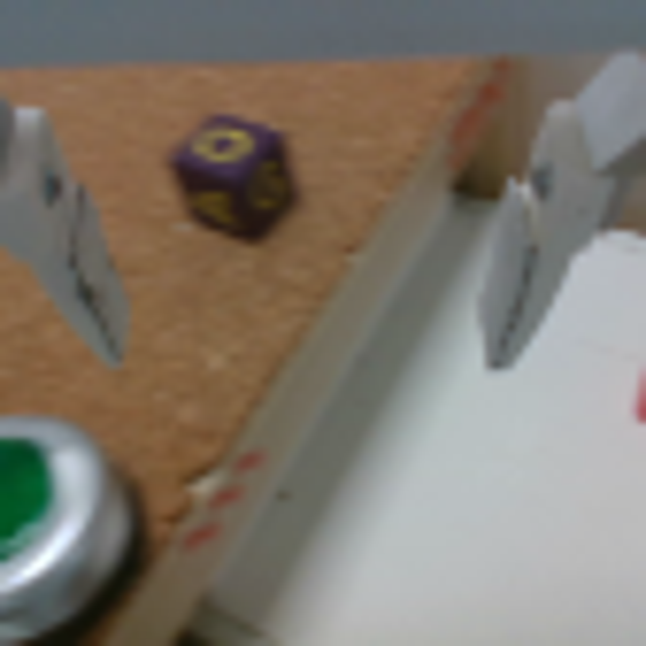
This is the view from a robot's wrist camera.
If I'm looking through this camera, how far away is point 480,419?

42.1 cm.

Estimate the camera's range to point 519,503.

38.9 cm.

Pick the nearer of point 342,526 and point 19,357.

Point 19,357.

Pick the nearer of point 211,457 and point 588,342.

Point 211,457.

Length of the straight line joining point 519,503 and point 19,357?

23.5 cm.

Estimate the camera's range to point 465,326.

45.9 cm.

